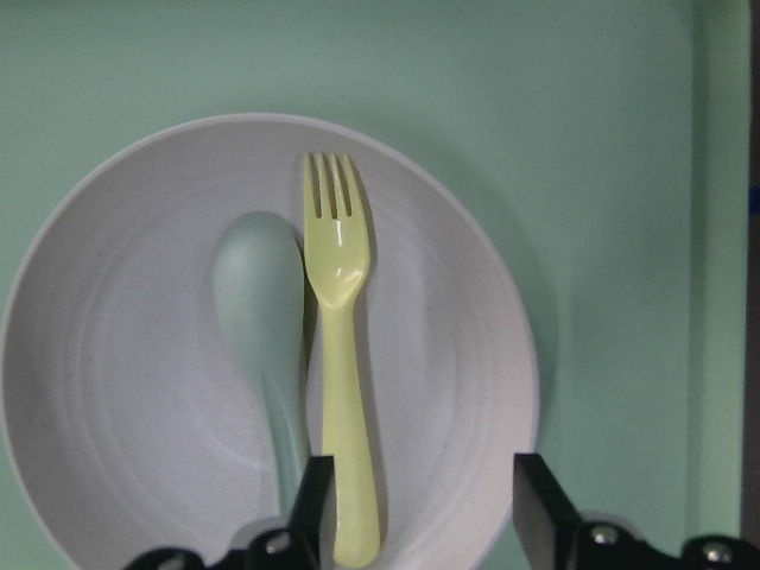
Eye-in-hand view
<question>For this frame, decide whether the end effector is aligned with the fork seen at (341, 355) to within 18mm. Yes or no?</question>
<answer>no</answer>
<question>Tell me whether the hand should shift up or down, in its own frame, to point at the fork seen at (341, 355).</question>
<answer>up</answer>
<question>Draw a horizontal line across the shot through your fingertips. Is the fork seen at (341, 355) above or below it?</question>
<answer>above</answer>
